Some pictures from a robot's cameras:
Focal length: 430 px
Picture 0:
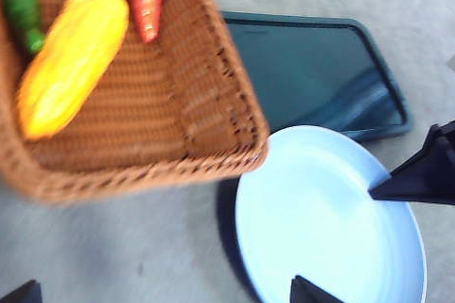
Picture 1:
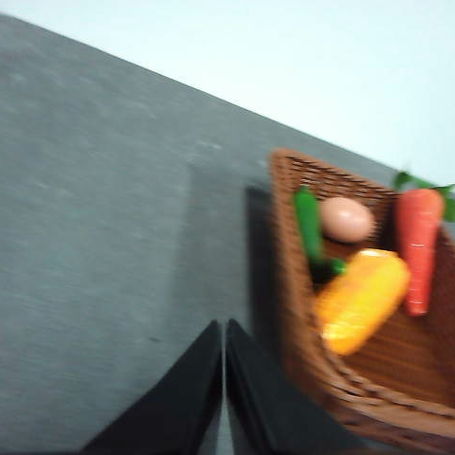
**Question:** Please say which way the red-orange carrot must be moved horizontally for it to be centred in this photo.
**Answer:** Left

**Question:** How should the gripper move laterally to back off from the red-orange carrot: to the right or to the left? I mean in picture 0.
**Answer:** Right

